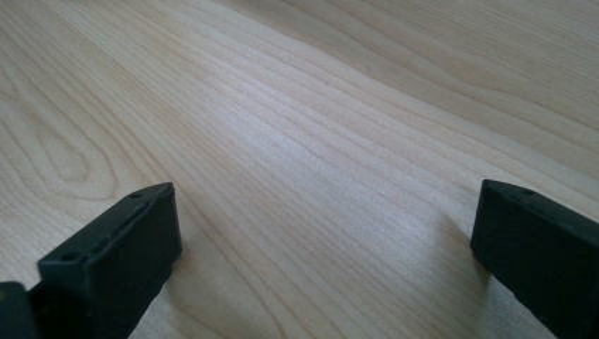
Estimate the depth separation of the spot at pixel [578, 134] relative to the spot at pixel [510, 286]. I need it in cm.
Answer:
4.5
Estimate the depth separation of the spot at pixel [312, 26] relative to the spot at pixel [305, 122]. I need it in cm.
Answer:
2.5
Estimate the depth separation of the spot at pixel [584, 160] relative to the spot at pixel [560, 273]. I need it in cm.
Answer:
5.2
